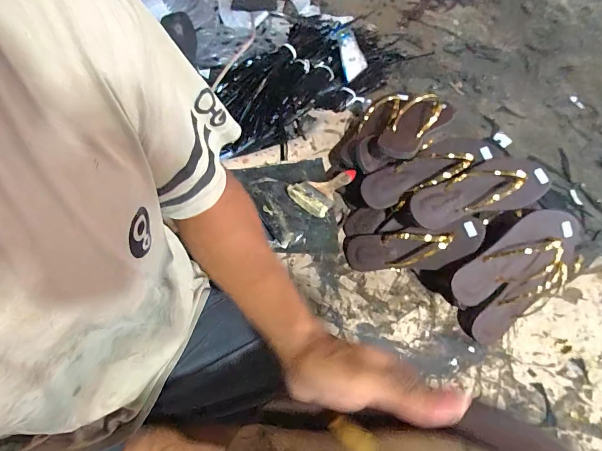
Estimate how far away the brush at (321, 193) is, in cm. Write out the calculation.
Edges: (287, 193), (356, 175)
Real span across the view ~ 13.1 cm
Apparent span = sqrt((356 - 287)**2 + (193 - 175)**2) = 71 px
Focal length ~ 350 px
Depth = focal length * real span / apparent span = 350 * 13.1 / 71 = 64.6 cm
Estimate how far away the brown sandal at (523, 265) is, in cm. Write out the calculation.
Edges: (451, 284), (579, 224)
Real span across the view ~ 23.5 cm
Apparent span = sqrt((579 - 451)**2 + (284 - 224)**2) = 141 px
Depth = focal length * real span / apparent span = 350 * 23.5 / 141 = 58.3 cm
